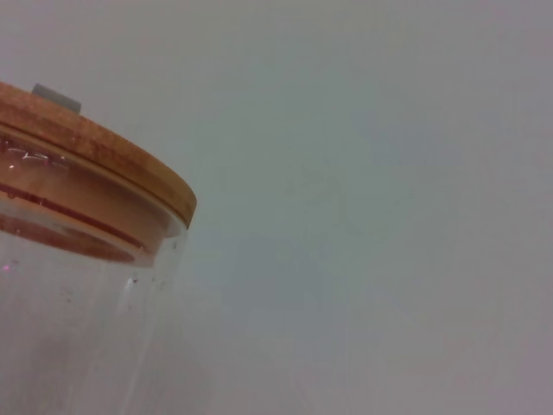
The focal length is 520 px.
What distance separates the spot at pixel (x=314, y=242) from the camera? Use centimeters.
35.0 cm
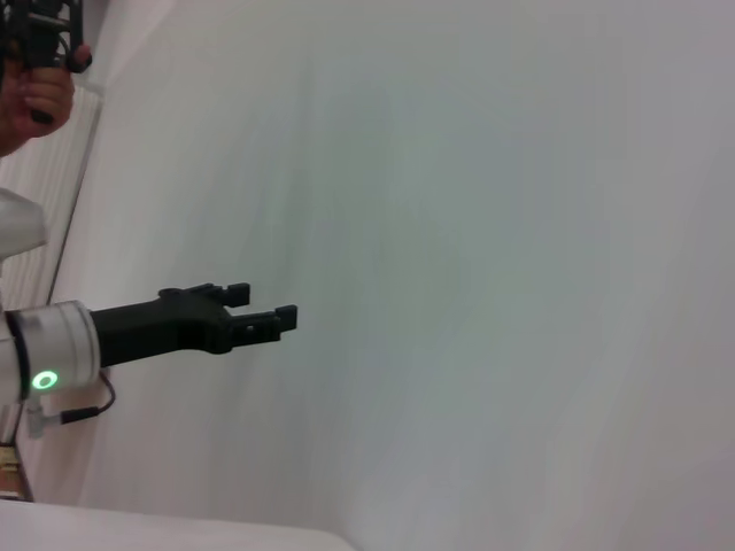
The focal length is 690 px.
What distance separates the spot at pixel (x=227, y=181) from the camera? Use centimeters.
115.3 cm
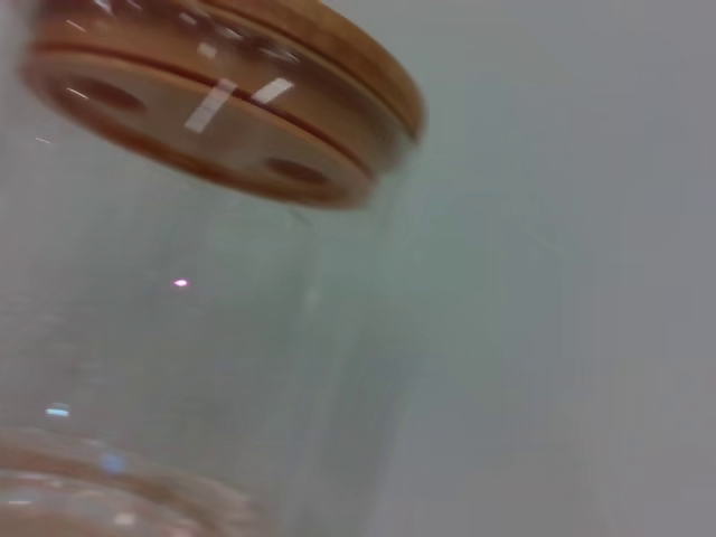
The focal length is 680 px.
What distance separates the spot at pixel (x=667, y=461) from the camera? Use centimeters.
31.5 cm
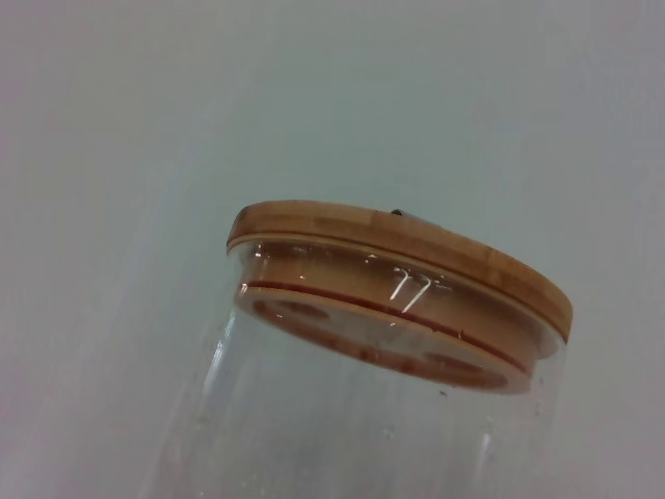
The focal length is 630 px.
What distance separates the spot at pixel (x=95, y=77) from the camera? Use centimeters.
62.3 cm
